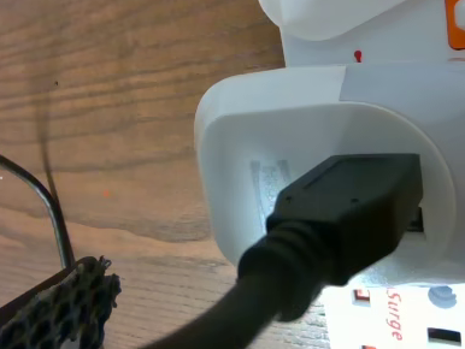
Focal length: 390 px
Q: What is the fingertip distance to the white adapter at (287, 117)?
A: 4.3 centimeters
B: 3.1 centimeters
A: A
